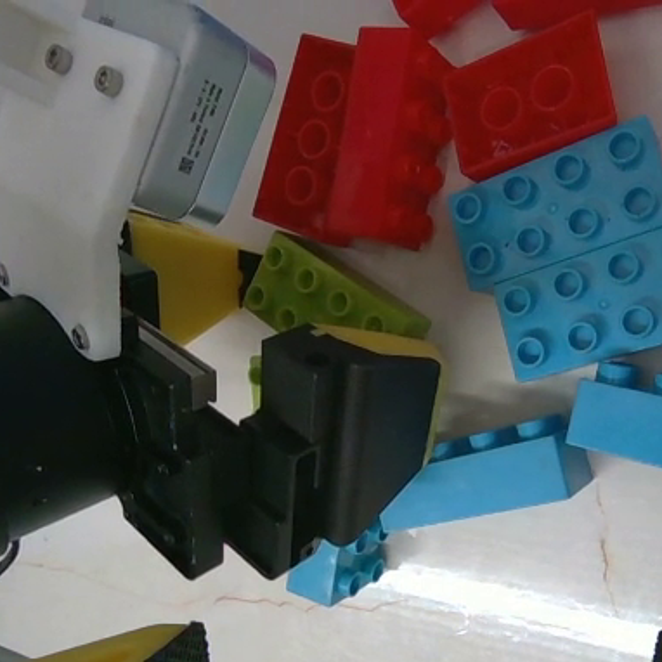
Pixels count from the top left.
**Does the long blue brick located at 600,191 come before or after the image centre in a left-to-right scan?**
After

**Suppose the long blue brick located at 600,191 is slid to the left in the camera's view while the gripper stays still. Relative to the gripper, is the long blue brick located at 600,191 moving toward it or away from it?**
Toward it

